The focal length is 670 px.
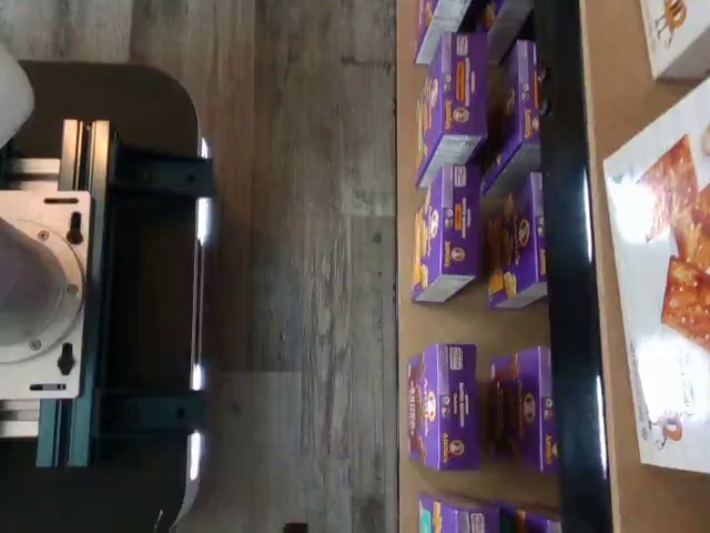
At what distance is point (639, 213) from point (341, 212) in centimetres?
80.1

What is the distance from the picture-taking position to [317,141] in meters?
1.095

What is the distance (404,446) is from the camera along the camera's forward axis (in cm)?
93.5

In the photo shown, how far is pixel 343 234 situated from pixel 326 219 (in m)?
0.037

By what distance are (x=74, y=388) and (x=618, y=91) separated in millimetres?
494

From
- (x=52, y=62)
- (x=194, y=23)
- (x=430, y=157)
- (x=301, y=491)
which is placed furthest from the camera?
(x=194, y=23)

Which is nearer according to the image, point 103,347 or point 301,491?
point 103,347

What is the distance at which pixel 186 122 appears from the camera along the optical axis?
28.62 inches

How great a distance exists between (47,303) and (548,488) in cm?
69.9

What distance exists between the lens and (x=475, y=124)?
82.4cm

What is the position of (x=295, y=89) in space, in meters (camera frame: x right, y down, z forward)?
(-0.114, -0.314, 1.113)

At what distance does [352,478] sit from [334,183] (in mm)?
457

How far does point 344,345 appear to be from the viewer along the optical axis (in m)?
1.024

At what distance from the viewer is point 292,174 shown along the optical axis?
1078mm

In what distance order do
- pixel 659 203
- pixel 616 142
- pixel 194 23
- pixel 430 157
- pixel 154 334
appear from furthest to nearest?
pixel 194 23, pixel 430 157, pixel 154 334, pixel 616 142, pixel 659 203

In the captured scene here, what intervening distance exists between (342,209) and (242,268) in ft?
0.604

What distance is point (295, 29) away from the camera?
44.81 inches

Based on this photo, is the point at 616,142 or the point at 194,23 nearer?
the point at 616,142

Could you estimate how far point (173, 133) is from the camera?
0.722m

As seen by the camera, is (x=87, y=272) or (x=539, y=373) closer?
(x=87, y=272)

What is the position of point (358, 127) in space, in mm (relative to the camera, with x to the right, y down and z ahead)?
(-9, -250, 1107)

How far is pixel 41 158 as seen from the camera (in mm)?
693

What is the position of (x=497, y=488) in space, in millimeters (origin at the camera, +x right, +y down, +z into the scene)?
(185, 291, 935)
